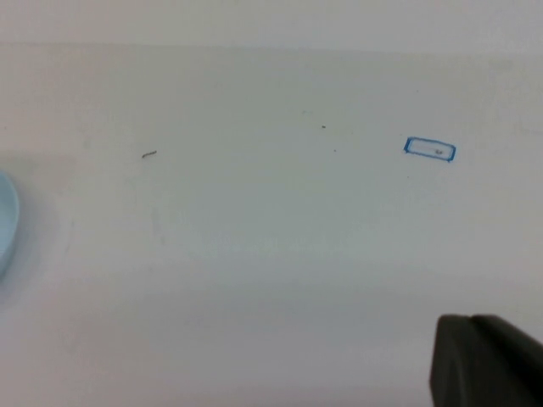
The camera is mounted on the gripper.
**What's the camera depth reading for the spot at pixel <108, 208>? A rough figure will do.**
341 mm

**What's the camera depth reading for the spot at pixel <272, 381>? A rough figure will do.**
252 mm

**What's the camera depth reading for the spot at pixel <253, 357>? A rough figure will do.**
262 mm

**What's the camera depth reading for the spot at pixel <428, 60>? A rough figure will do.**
480 mm

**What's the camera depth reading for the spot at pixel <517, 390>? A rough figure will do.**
82 mm

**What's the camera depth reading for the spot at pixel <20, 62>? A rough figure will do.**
480 mm

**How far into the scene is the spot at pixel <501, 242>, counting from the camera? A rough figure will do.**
317 mm

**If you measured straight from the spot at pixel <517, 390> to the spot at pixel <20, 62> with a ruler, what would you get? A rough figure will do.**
506 mm

